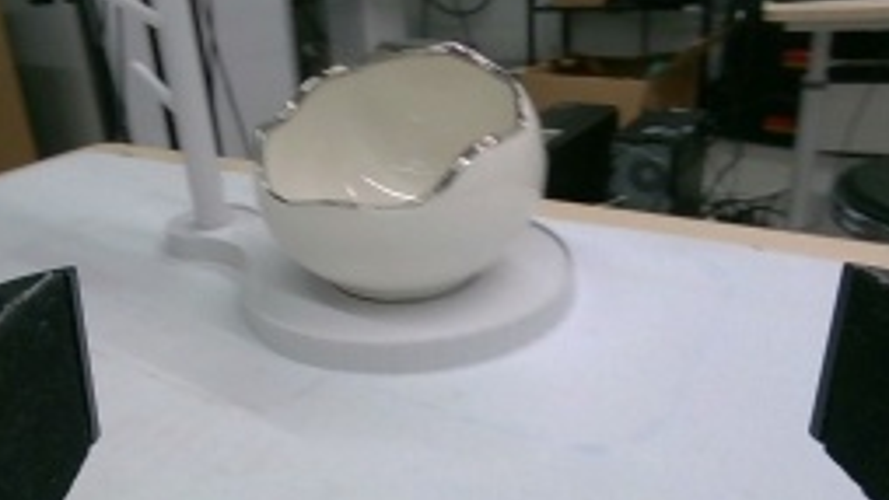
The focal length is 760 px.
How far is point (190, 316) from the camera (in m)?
0.388
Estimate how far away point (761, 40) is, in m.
2.454
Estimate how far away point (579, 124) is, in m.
1.786
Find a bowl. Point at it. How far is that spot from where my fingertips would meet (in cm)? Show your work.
Where the fingertips would meet: at (430, 309), depth: about 11.2 cm
Bowl: at (404, 152), depth: about 39.9 cm
Forward = object depth - fingertip depth = 39.9 - 11.2 = 28.7 cm
Right of the fingertips: about 0.9 cm
Down from the fingertips: about -6.5 cm
Straight-line distance = sqrt(forward^2 + right^2 + down^2) = sqrt(28.7^2 + 0.9^2 + (-6.5)^2) = 29.4 cm
